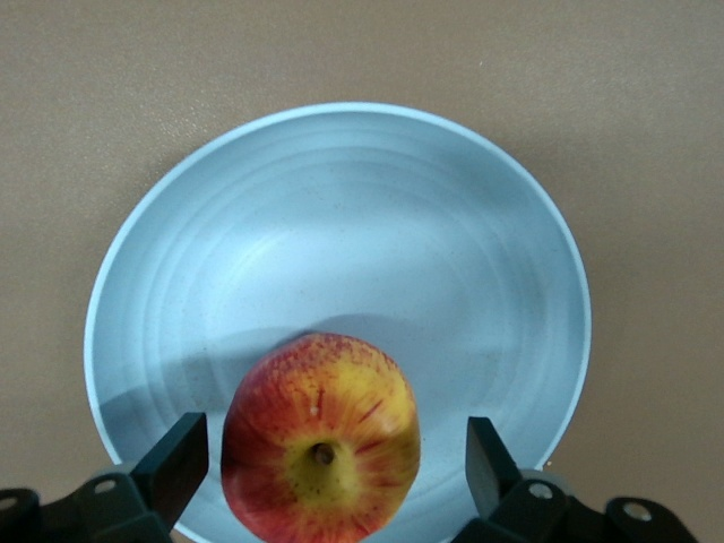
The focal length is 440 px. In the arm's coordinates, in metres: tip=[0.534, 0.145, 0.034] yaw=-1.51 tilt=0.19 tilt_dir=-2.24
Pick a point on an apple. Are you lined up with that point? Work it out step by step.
Apple: at (320, 444)
Spot straight below the gripper: (338, 442)
Offset right in the image: about -0.006 m
Offset up in the image: about 0.012 m
Image right, in the arm's axes = (cos(yaw), sin(yaw)) = (cos(-1.51), sin(-1.51)) = (0.061, -0.998)
Image up, in the arm's axes = (-sin(yaw), cos(yaw)) = (0.998, 0.061)
Move = offset right * image right + offset up * image up = -0.006 * (0.061, -0.998) + 0.012 * (0.998, 0.061) = (0.012, 0.007) m
Target = tip + move = (0.534, 0.145) + (0.012, 0.007) = (0.546, 0.152) m
Distance to move = sqrt(0.012^2 + 0.007^2) = 0.014 m
Lined up (within 0.02 m)? 0.014 < 0.02, so yes
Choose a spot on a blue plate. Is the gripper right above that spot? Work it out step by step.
Blue plate: at (376, 223)
Spot straight below the gripper: (338, 442)
Offset right in the image: about 0.022 m
Offset up in the image: about 0.078 m
Image right, in the arm's axes = (cos(yaw), sin(yaw)) = (cos(-1.51), sin(-1.51)) = (0.061, -0.998)
Image up, in the arm's axes = (-sin(yaw), cos(yaw)) = (0.998, 0.061)
Move = offset right * image right + offset up * image up = 0.022 * (0.061, -0.998) + 0.078 * (0.998, 0.061) = (0.079, -0.017) m
Target = tip + move = (0.534, 0.145) + (0.079, -0.017) = (0.613, 0.128) m
Distance to move = sqrt(0.079^2 + (-0.017)^2) = 0.081 m
Lined up (within 0.02 m)? 0.081 >= 0.02, so no
